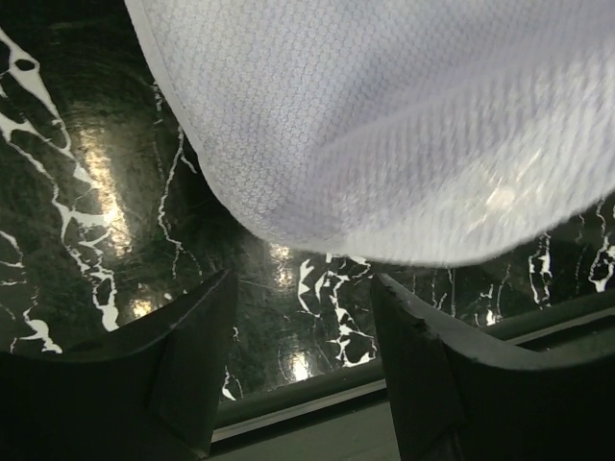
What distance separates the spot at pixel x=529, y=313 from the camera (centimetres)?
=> The distance between the lens and the spot at pixel x=529, y=313 is 28.6 cm.
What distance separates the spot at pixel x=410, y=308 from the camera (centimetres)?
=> The distance between the lens and the spot at pixel x=410, y=308 is 10.3 cm.
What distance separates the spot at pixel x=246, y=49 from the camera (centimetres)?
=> The distance between the lens and the spot at pixel x=246, y=49 is 16.6 cm.
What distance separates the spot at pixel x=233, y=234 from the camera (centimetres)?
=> The distance between the lens and the spot at pixel x=233, y=234 is 20.0 cm.
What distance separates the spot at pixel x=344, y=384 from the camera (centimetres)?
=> The distance between the lens and the spot at pixel x=344, y=384 is 25.6 cm.
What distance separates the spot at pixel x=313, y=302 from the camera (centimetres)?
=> The distance between the lens and the spot at pixel x=313, y=302 is 22.8 cm.
